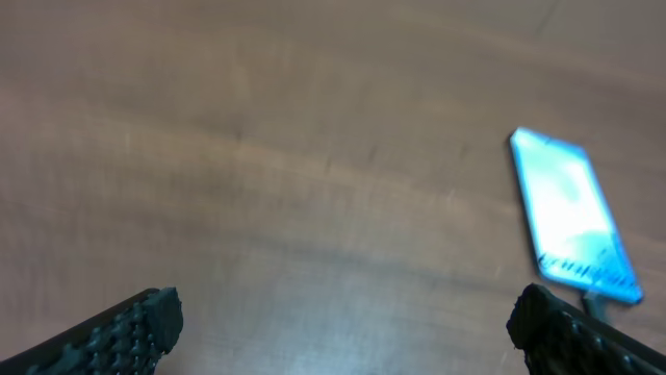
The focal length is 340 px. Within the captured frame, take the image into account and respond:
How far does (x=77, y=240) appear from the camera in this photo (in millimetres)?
180

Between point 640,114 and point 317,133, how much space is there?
0.455m

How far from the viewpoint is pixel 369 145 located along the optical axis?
27.8cm

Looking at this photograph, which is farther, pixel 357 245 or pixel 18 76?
pixel 18 76

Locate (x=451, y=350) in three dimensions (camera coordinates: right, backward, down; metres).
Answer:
(0.065, -0.187, 0.090)

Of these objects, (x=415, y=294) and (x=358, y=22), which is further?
(x=358, y=22)

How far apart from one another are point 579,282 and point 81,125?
35.4 centimetres

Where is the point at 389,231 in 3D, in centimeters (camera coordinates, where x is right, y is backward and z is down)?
(3.7, -22.7, 2.9)

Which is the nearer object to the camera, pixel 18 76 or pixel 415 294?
pixel 415 294

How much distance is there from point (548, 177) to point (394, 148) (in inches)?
5.48

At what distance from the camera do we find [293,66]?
1.065ft

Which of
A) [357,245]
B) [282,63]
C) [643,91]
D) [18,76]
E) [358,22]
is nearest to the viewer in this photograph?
[357,245]

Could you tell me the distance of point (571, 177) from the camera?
0.299 meters

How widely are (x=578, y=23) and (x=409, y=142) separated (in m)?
0.434

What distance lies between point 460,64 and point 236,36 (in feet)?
0.861

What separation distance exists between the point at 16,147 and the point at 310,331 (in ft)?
0.689

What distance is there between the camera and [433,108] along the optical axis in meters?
0.333

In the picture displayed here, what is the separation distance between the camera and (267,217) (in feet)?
0.700

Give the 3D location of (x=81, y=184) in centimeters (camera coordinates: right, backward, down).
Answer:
(-15.1, -20.0, -0.3)

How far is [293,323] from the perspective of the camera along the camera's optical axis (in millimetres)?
178

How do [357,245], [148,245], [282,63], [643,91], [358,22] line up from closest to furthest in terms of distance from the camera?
[148,245] → [357,245] → [282,63] → [358,22] → [643,91]

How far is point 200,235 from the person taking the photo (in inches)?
7.73

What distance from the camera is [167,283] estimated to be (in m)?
0.176
